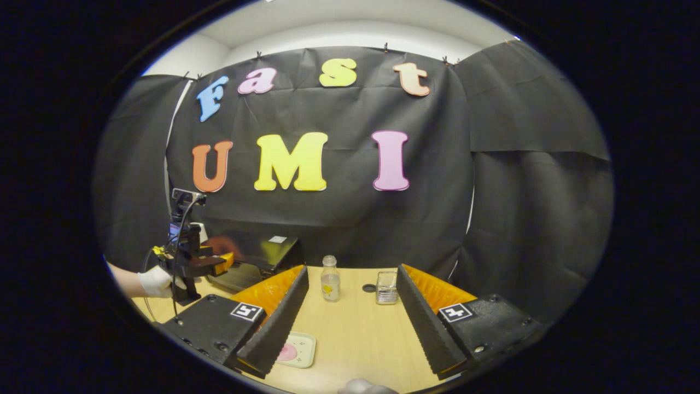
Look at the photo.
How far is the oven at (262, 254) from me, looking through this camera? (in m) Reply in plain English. The z-distance from the camera to the oven at (262, 254) is 0.437 metres.
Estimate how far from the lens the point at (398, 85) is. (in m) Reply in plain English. Looking through the camera, the point at (398, 85) is about 0.654 metres away.
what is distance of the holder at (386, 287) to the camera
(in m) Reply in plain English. The distance from the camera to the holder at (386, 287) is 0.463 metres.
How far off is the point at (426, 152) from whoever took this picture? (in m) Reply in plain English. The point at (426, 152) appears at a camera distance of 0.696 metres.
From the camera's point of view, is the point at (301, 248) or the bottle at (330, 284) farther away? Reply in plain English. Checking the bottle at (330, 284) against the point at (301, 248), the farther from the camera turns out to be the point at (301, 248).
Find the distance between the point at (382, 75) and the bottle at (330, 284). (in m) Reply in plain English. The 3D distance between the point at (382, 75) and the bottle at (330, 284) comes to 1.048 metres.
